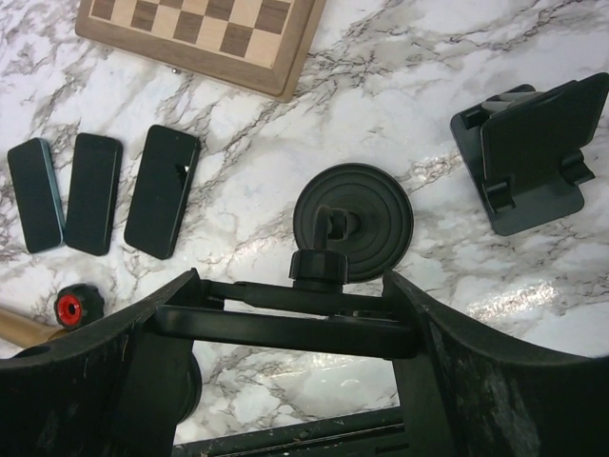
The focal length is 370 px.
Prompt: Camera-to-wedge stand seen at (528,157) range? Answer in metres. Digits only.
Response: 0.247

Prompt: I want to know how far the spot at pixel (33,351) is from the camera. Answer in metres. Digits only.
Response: 0.075

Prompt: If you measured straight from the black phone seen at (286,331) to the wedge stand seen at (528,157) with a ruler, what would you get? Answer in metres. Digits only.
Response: 0.229

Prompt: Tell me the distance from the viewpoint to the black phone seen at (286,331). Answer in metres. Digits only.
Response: 0.093

